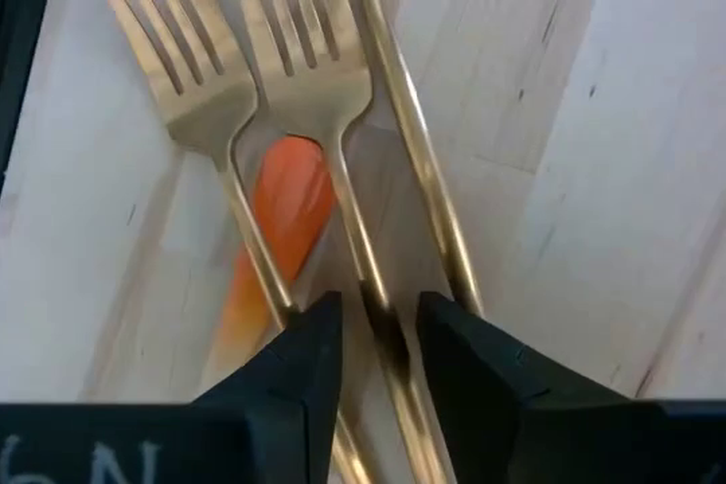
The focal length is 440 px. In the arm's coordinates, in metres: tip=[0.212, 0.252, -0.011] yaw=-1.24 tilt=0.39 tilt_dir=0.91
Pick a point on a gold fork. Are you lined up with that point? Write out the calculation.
Gold fork: at (317, 89)
Spot straight below the gripper: (392, 312)
Offset right in the image: about -0.018 m
Offset up in the image: about 0.055 m
Image right, in the arm's axes = (cos(yaw), sin(yaw)) = (cos(-1.24), sin(-1.24)) = (0.325, -0.946)
Image up, in the arm's axes = (-sin(yaw), cos(yaw)) = (0.946, 0.325)
Move = offset right * image right + offset up * image up = -0.018 * (0.325, -0.946) + 0.055 * (0.946, 0.325) = (0.046, 0.035) m
Target = tip + move = (0.212, 0.252) + (0.046, 0.035) = (0.258, 0.287) m
Distance to move = sqrt(0.046^2 + 0.035^2) = 0.058 m
Lined up (within 0.02 m)? 0.058 >= 0.02, so no
